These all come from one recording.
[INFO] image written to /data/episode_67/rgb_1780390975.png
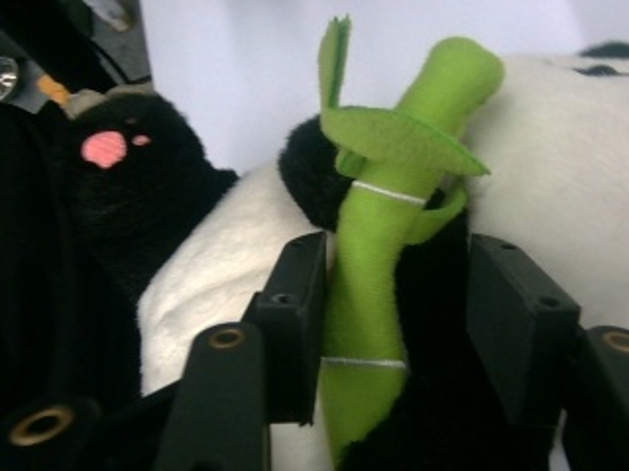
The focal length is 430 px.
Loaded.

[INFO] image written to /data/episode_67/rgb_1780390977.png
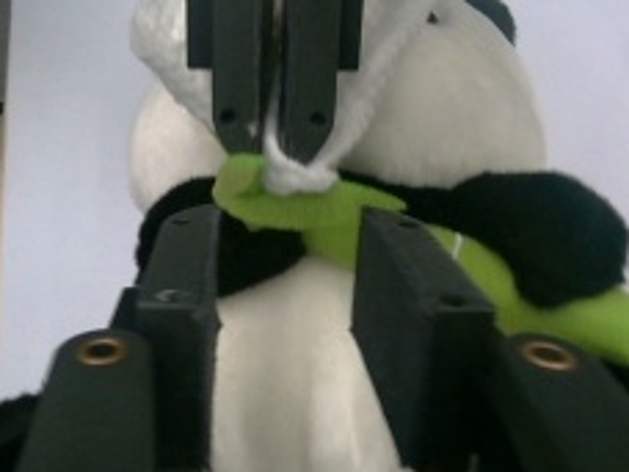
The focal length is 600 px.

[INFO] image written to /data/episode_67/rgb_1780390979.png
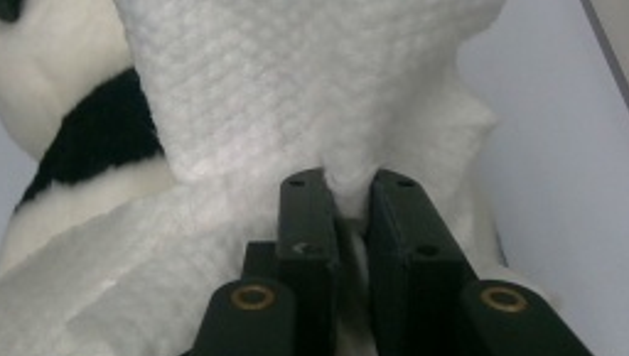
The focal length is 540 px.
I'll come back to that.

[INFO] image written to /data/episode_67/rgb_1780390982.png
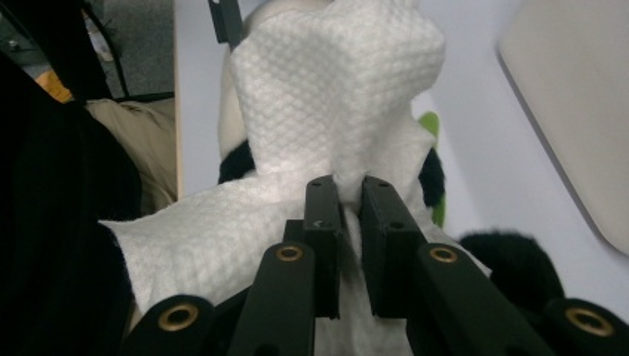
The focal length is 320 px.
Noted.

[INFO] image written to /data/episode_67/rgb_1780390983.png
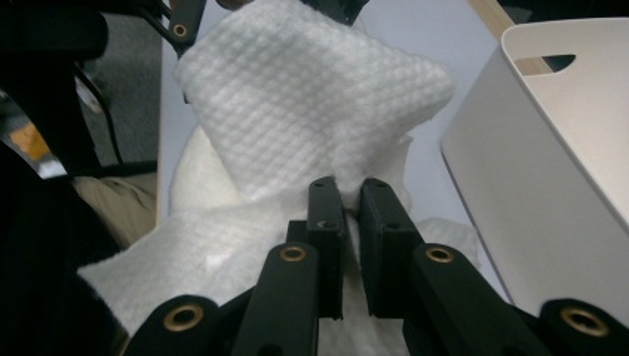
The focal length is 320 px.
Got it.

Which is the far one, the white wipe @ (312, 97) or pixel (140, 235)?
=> pixel (140, 235)
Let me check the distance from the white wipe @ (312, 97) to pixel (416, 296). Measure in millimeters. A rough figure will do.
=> 68
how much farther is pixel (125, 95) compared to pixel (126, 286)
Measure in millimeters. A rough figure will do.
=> 1160
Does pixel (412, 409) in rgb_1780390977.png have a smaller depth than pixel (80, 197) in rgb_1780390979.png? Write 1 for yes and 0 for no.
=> 1
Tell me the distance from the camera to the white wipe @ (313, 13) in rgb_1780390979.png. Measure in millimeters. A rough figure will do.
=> 93
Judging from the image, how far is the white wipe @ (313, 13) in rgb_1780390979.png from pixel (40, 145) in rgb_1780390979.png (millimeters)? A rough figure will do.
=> 105
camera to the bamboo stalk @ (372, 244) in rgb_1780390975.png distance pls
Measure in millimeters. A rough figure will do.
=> 97
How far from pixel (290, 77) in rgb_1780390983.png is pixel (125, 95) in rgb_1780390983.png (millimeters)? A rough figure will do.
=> 1419
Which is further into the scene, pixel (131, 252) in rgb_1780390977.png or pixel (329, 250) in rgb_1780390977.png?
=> pixel (131, 252) in rgb_1780390977.png
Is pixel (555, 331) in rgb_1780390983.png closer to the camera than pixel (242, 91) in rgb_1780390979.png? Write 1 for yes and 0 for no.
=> 1
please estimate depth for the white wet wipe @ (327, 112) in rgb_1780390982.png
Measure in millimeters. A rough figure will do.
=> 115
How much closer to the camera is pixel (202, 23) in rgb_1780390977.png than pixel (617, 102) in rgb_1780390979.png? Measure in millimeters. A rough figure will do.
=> 139
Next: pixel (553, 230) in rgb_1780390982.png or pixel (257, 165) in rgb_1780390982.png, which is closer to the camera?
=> pixel (257, 165) in rgb_1780390982.png
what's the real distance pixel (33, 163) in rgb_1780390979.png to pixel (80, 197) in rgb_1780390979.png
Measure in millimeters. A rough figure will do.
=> 158
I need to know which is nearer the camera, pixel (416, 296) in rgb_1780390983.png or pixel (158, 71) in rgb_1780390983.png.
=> pixel (416, 296) in rgb_1780390983.png
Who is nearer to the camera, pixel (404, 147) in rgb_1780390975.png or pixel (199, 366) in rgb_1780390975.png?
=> pixel (199, 366) in rgb_1780390975.png
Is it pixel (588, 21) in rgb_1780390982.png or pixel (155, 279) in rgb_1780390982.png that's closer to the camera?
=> pixel (155, 279) in rgb_1780390982.png
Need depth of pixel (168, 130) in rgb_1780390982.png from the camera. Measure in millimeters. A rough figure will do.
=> 391
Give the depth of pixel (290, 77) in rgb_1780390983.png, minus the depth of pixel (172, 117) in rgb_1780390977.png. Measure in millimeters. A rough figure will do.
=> -69
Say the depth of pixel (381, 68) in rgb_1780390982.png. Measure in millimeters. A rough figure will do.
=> 92
